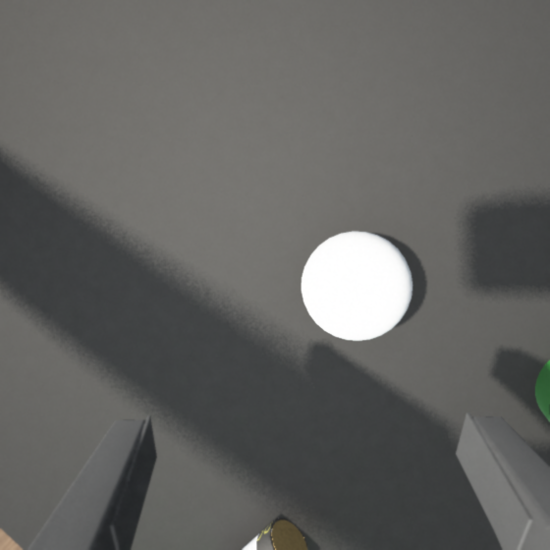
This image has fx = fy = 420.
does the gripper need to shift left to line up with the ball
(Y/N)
N
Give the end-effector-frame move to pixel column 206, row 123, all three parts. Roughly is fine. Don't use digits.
Four centimetres to the left / six centimetres up / twelve centimetres forward
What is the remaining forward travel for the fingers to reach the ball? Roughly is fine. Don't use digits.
Six centimetres
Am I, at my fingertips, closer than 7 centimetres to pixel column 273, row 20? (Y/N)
N
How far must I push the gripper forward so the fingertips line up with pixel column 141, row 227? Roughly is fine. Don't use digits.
Twelve centimetres
